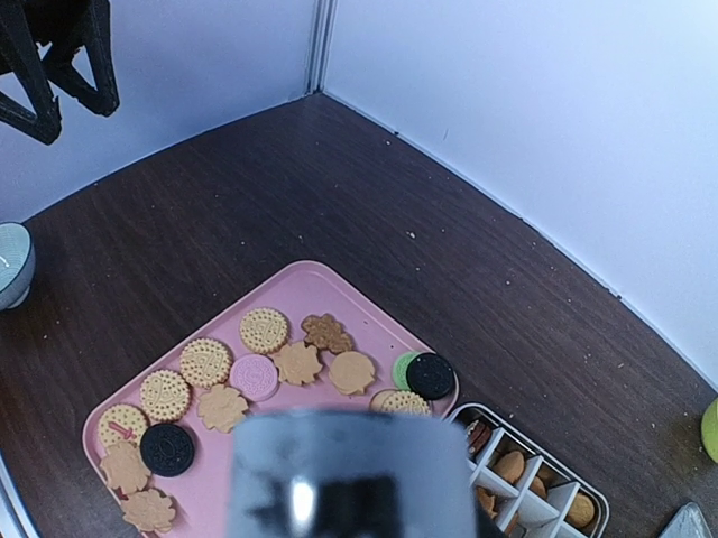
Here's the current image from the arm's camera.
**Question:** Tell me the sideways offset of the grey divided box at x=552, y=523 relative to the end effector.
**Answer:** 0.047 meters right

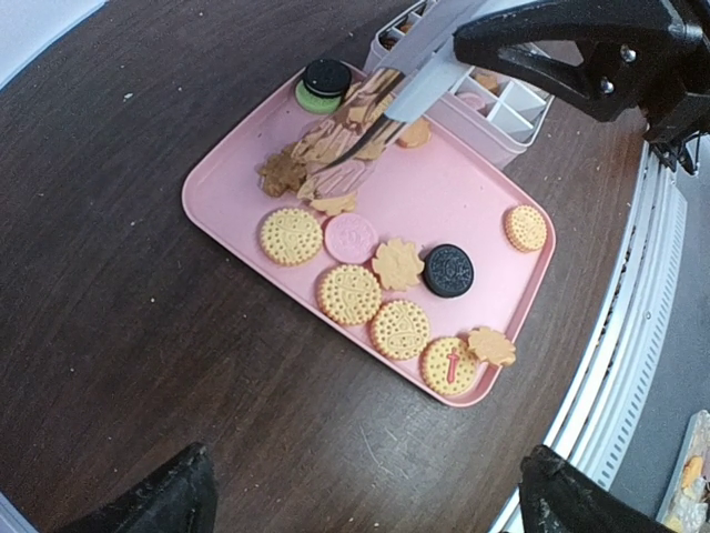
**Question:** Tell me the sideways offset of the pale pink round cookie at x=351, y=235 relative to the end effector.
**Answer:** 0.014 meters left

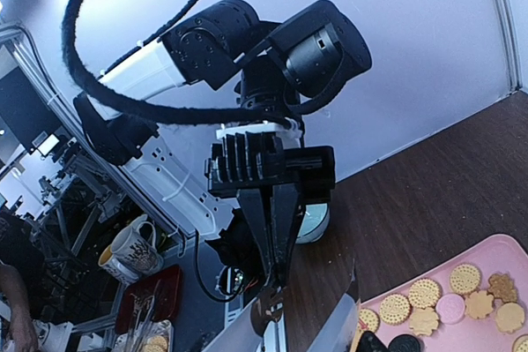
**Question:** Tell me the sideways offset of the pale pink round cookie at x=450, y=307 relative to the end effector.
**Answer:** 0.232 meters right

